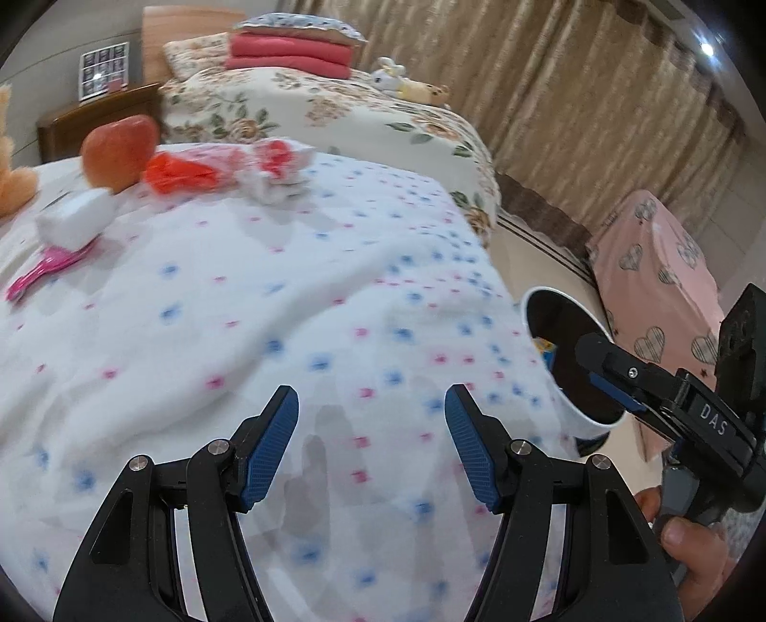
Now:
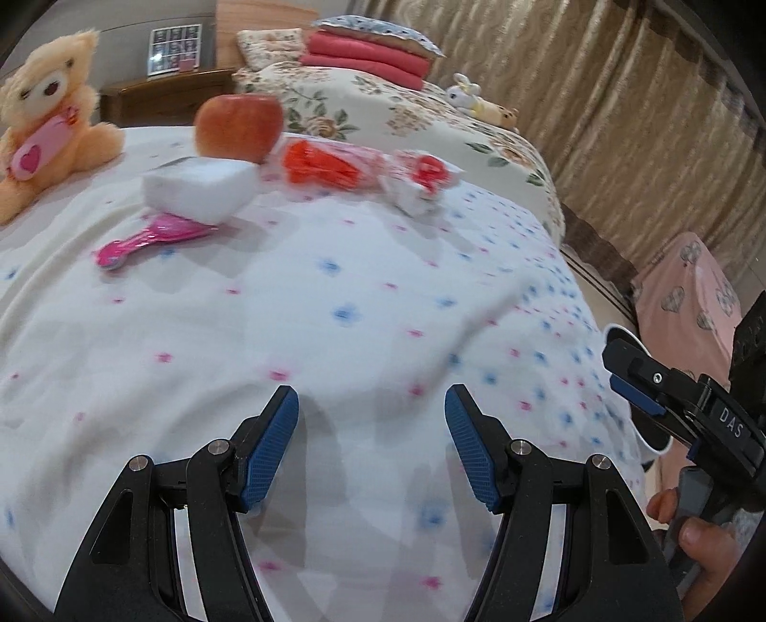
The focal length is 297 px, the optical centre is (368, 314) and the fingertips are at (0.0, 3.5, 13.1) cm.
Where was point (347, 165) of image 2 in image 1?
[204, 167]
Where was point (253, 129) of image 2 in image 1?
[121, 154]
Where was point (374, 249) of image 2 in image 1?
[217, 246]
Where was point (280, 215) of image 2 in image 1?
[141, 228]
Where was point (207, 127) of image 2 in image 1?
[87, 159]
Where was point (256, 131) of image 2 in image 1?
[125, 154]
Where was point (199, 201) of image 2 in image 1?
[67, 233]
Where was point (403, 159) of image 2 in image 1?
[258, 149]
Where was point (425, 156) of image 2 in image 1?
[274, 141]
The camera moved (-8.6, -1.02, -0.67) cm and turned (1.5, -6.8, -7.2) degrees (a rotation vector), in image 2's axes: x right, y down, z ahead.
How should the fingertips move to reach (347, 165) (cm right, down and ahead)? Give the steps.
Match in image 1: (204, 167)
Lens distortion: too large to triangulate
Depth by eye ≈ 24.2 cm
Right of the camera ≈ -1.9 cm
Down from the camera ≈ -13.4 cm
From the fingertips = (right, down, depth) − fingertips = (-1.9, -13.4, 24.2) − (0.0, 3.5, 13.1) = (-1.9, -16.9, 11.1) cm
Between the fingers? no
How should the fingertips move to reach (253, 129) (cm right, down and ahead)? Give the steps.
Match in image 1: (121, 154)
Lens distortion: too large to triangulate
Depth by eye ≈ 20.5 cm
Right of the camera ≈ -10.0 cm
Down from the camera ≈ -15.9 cm
From the fingertips = (right, down, depth) − fingertips = (-10.0, -15.9, 20.5) − (0.0, 3.5, 13.1) = (-10.0, -19.4, 7.4) cm
Between the fingers? no
